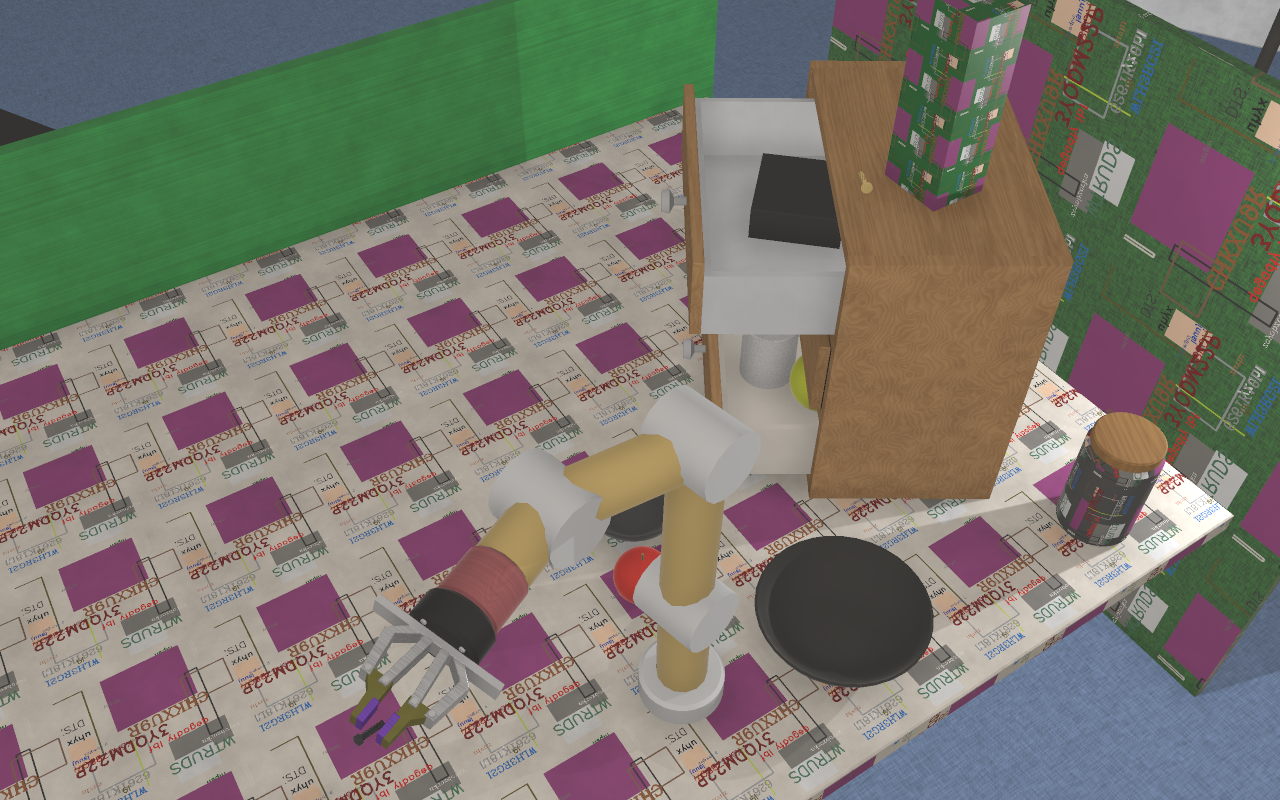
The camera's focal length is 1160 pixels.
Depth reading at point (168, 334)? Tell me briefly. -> That's 156 cm.
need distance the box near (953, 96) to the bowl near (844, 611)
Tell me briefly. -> The distance is about 55 cm.
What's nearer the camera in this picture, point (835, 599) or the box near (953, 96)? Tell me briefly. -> I'd say the box near (953, 96).
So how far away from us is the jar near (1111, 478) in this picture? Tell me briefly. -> Approximately 124 cm.
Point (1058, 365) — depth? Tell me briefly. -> Its depth is about 192 cm.
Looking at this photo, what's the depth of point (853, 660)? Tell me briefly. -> Close to 122 cm.
